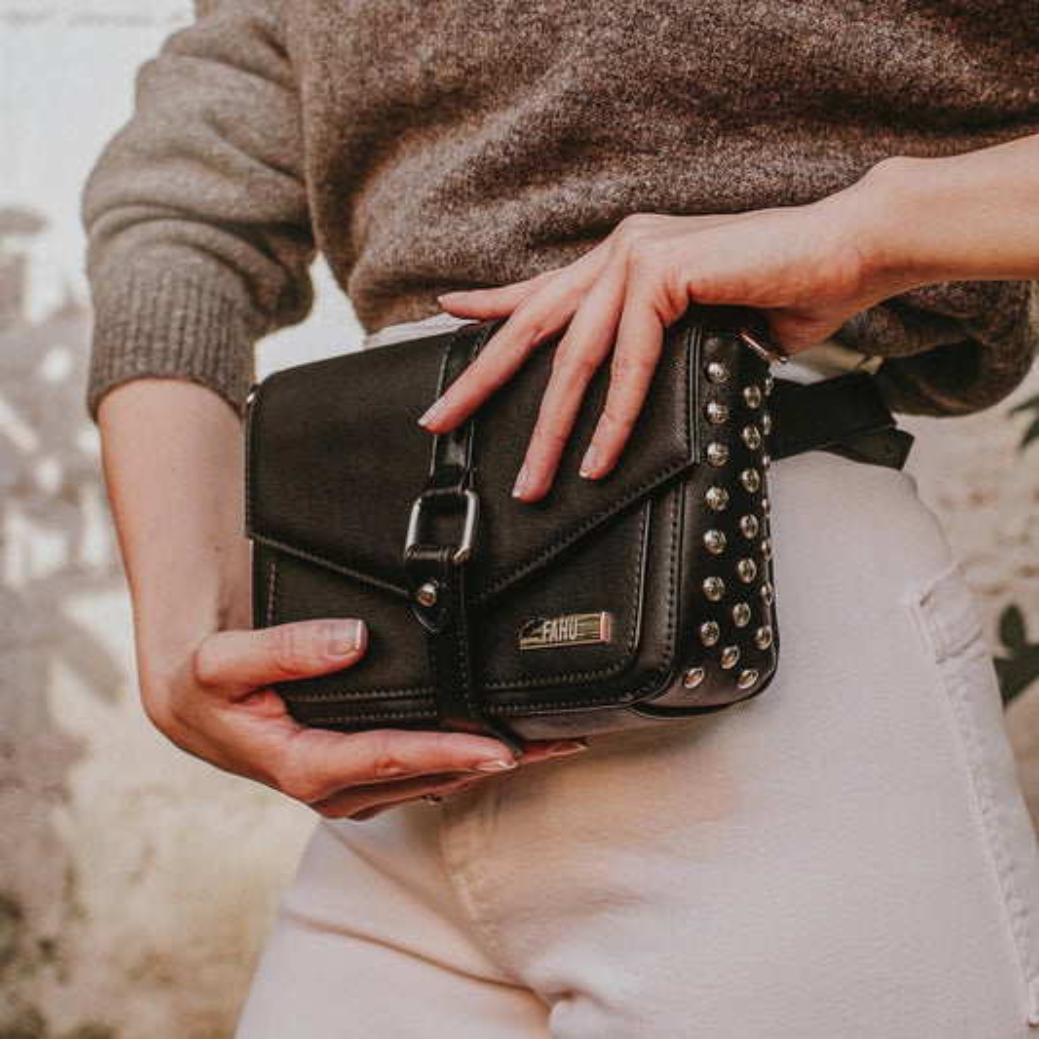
* **length estimate for the metal hardware located at column 568, row 630 (cm):** 3
* **greater camera distance (the metal hardware located at column 568, row 630, the knitted cuff):** knitted cuff
